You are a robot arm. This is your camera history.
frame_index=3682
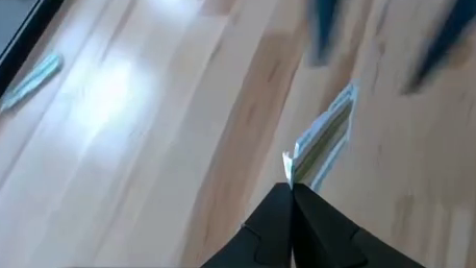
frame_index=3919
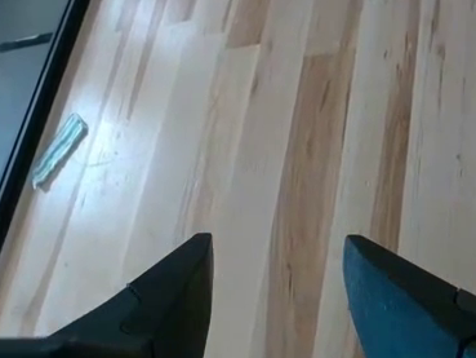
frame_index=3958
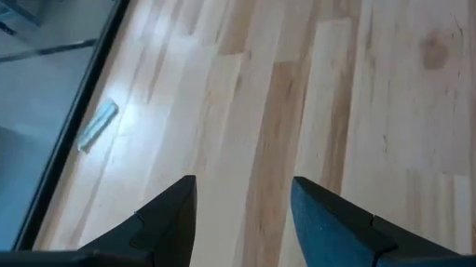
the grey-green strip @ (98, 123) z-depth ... 18.0 inches.
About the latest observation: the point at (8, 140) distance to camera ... 97.4 inches.
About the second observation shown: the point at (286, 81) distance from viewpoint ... 13.5 inches.
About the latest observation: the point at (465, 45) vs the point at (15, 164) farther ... The point at (15, 164).
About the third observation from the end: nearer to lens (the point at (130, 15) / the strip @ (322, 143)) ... The strip @ (322, 143).
